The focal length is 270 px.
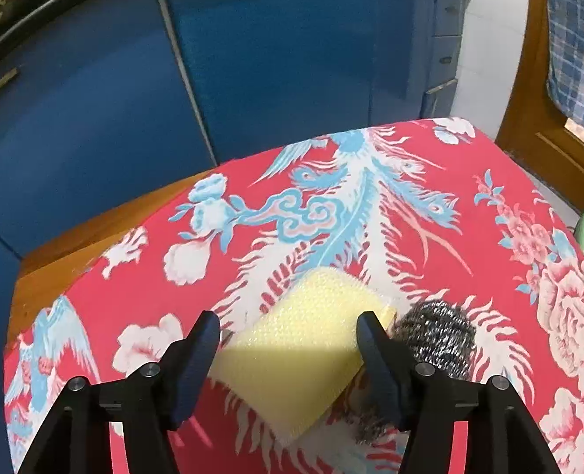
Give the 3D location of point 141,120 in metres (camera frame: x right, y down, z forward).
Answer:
(-0.217, -0.171, 0.323)

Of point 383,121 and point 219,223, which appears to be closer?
point 219,223

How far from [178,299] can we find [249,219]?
0.074 metres

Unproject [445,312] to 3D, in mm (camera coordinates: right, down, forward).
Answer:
(67, 32, 102)

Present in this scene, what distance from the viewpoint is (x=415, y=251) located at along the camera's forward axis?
0.530 feet

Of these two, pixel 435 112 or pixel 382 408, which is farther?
pixel 435 112

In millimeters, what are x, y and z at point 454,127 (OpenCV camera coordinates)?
(178, -122, 240)

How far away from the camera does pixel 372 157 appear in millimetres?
217

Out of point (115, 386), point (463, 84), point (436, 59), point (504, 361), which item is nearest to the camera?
point (115, 386)

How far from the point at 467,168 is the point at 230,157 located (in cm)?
40.2

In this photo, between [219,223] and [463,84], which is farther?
[463,84]

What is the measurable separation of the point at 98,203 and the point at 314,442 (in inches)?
16.41

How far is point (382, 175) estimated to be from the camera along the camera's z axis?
20.4 centimetres

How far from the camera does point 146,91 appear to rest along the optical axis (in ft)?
0.987

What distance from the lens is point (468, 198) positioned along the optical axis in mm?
182

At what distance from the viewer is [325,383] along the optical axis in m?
0.116

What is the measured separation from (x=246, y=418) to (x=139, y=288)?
0.377ft

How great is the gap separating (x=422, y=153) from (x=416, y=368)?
7.95 inches

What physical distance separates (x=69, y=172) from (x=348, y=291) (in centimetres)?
39.0

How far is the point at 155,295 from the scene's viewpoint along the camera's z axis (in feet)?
0.538

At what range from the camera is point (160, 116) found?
341 mm

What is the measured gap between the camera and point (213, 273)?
170mm

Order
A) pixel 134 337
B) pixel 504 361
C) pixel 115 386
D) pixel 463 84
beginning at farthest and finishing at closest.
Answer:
pixel 463 84 → pixel 134 337 → pixel 504 361 → pixel 115 386
